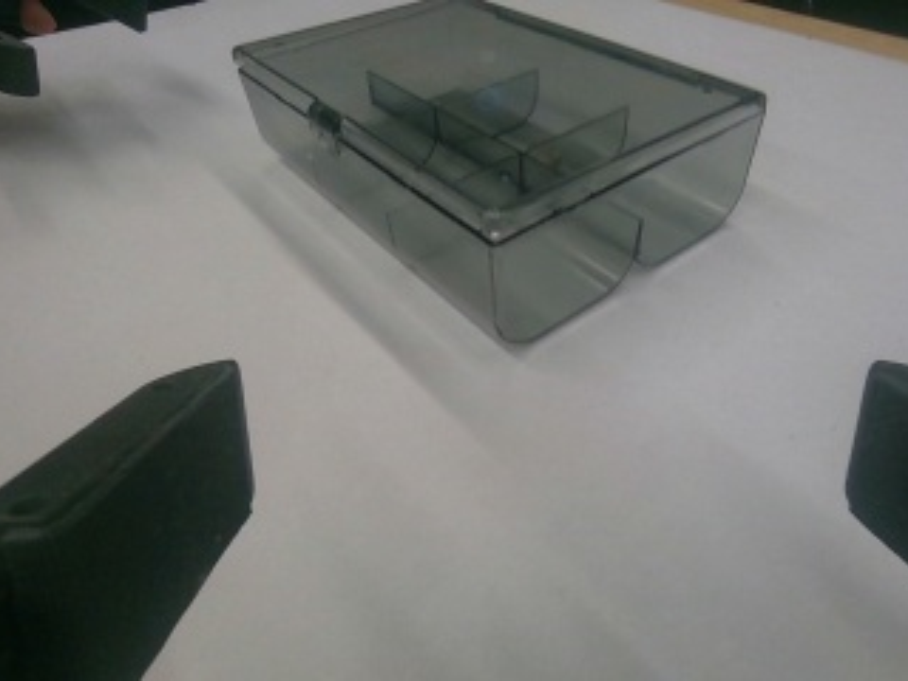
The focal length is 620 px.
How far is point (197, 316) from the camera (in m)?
0.218
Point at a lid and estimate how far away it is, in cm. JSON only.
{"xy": [509, 112], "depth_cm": 30.0}
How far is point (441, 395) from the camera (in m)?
0.186
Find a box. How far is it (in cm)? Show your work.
Location: (534, 154)
Opposite edges: (244, 86), (699, 238)
Apparent size = √((699 - 244)² + (238 - 86)²) = 480 px
Physical size ≈ 19.8 cm
Distance from the camera = focal length · physical size / apparent size = 620 · 19.8 / 480 = 25.6 cm
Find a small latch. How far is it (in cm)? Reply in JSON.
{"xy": [324, 120], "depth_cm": 21.3}
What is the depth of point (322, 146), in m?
0.229
